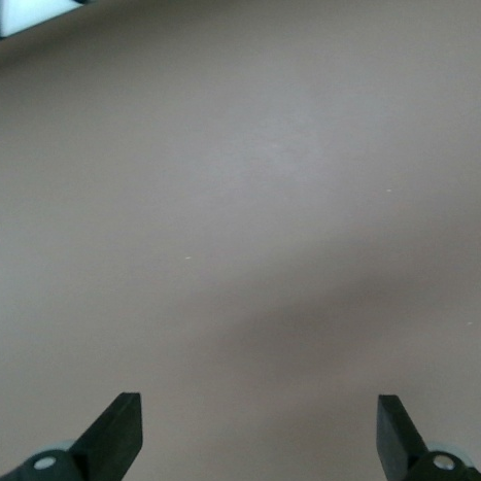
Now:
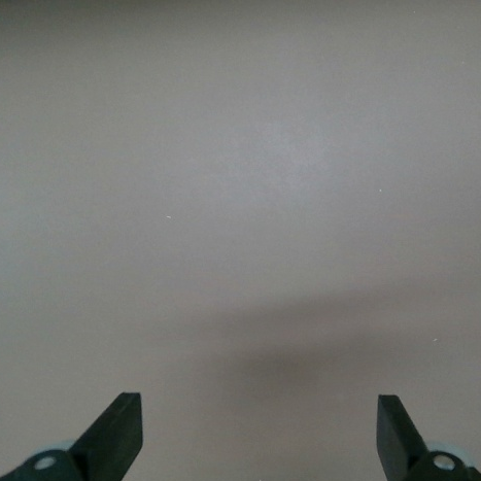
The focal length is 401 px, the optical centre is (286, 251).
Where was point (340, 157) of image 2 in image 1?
[342, 166]
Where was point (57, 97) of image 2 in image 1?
[53, 164]
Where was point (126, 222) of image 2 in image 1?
[146, 272]
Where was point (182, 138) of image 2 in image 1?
[183, 179]
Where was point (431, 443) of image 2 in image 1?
out of view
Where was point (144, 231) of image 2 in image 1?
[166, 276]
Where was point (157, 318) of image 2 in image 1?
[196, 356]
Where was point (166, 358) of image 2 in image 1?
[213, 392]
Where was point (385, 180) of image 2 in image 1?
[391, 180]
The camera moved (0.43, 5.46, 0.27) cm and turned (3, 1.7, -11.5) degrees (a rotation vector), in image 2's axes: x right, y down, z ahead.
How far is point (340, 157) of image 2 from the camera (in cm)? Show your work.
Same point in image 1: (342, 166)
Lens distortion: small
Without the rotation = (342, 166) rotated by (-3, -1.7, 11.5) degrees = (343, 199)
Shift in y = 199 - 157 = 42 px
Pixels from centre = 199 - 251 = -52 px
Depth = (focal length × move down - pixels from centre × move ahead) / shift = (401 × 5.46 - (-52) × 0.27) / 42 = (2189.46 - (-14.04)) / 42 = 2203.5 / 42 = 52.5 cm
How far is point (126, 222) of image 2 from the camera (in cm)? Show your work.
Same point in image 1: (146, 272)
Lens distortion: small
Without the rotation = (146, 272) rotated by (-3, -1.7, 11.5) degrees = (129, 263)
Shift in y = 263 - 222 = 41 px
Pixels from centre = 263 - 251 = 12 px
Depth = (focal length × move down - pixels from centre × move ahead) / shift = (401 × 5.46 - 12 × 0.27) / 41 = (2189.46 - 3.24) / 41 = 2186.22 / 41 = 53.3 cm
